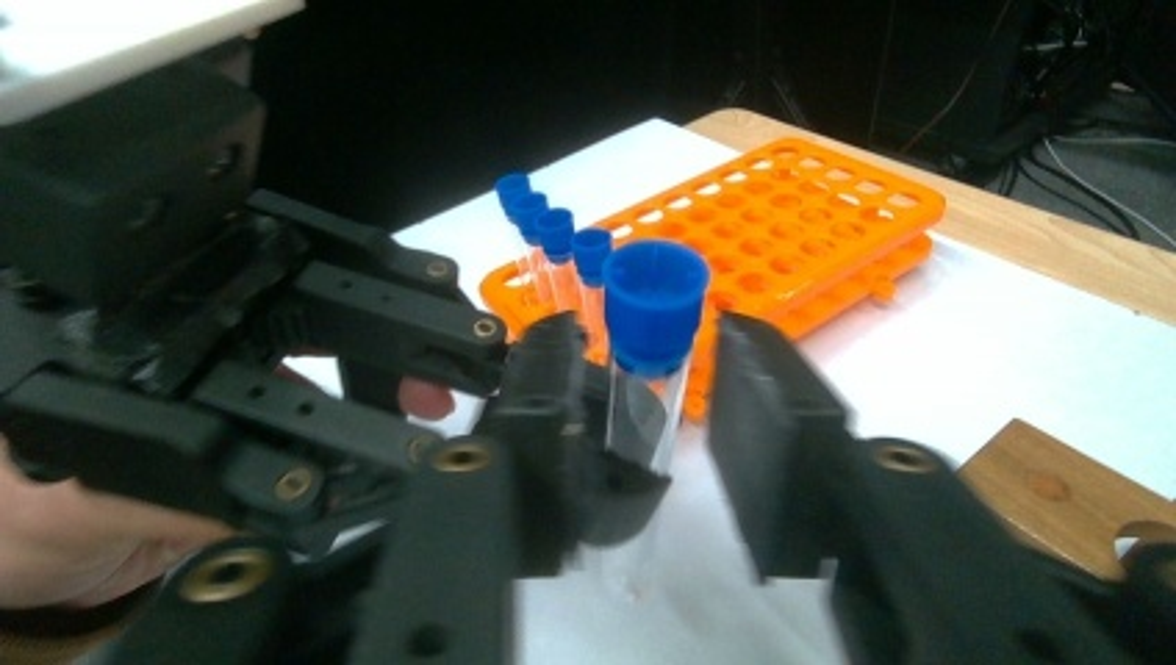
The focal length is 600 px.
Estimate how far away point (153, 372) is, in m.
0.11
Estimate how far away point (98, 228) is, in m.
0.09
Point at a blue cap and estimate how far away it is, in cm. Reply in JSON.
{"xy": [655, 270], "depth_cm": 9.5}
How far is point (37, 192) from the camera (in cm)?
8.6
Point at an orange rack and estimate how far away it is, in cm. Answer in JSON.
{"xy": [805, 223], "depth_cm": 33.2}
